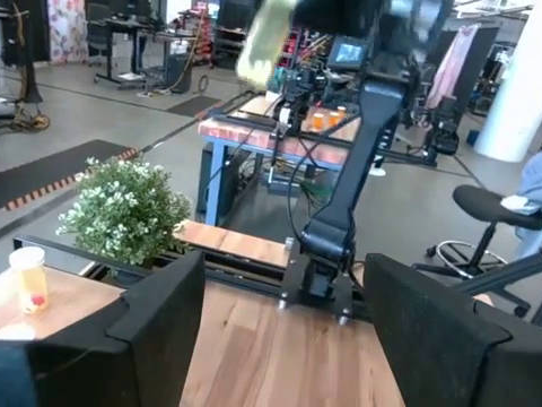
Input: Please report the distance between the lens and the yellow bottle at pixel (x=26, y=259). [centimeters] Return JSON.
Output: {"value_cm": 33.4}
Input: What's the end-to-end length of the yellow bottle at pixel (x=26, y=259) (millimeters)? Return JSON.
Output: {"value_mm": 63}
